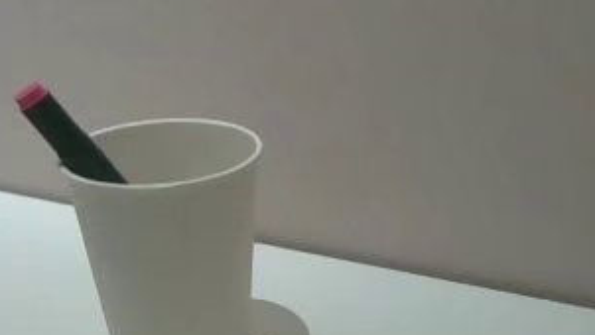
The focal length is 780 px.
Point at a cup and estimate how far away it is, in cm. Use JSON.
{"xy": [168, 235], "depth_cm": 31.6}
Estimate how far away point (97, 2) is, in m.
0.495
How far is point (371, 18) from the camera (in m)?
0.432
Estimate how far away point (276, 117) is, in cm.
48.0
